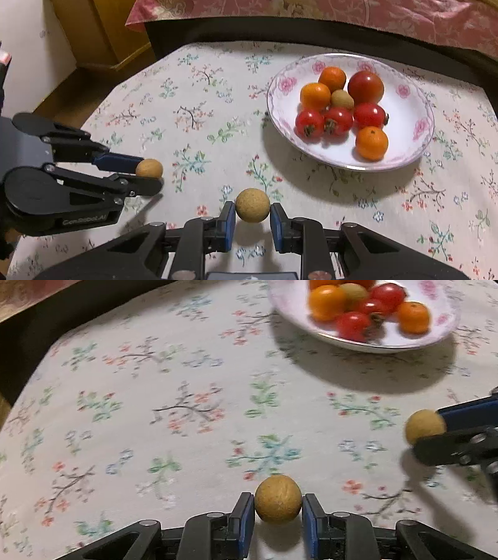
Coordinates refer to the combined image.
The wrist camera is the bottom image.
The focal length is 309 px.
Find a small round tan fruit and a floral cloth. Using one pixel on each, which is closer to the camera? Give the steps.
Small round tan fruit: at (277, 499), depth ≈ 14.1 cm
Floral cloth: at (137, 399), depth ≈ 23.1 cm
Comparison: 14.1 < 23.1
Closer: small round tan fruit
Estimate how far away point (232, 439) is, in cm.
20.8
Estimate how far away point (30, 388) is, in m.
0.262
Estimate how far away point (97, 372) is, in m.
0.252
